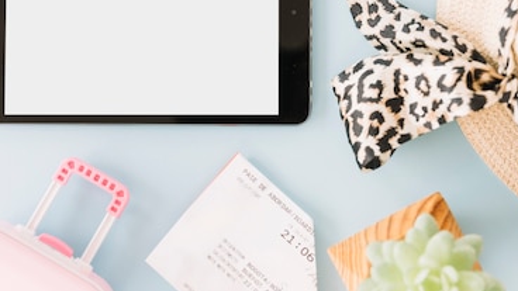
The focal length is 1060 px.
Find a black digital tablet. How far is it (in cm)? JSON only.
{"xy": [142, 10], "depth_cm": 63.6}
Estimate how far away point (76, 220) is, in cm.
64.2
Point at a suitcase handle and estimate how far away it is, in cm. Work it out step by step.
Pixel: (97, 182)
Edges: (51, 183), (117, 217)
Size in pixels = √((117 - 51)² + (217 - 183)²) = 74 px
Physical size ≈ 4.4 cm
Depth = focal length × physical size / size in pixels = 1060 × 4.4 / 74 = 63.0 cm
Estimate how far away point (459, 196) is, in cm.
63.4
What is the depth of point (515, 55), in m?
0.562
